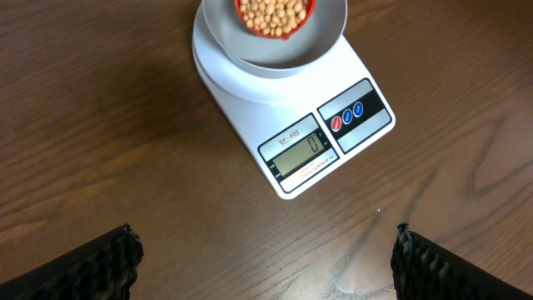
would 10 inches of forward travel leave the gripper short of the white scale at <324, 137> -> No.
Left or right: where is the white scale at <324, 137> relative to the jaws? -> Right.
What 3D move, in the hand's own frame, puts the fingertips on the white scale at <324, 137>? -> Right by 2.2 inches, down by 1.4 inches and forward by 7.2 inches.
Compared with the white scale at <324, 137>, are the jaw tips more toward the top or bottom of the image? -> Bottom.
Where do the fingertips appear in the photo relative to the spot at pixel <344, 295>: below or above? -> Above.
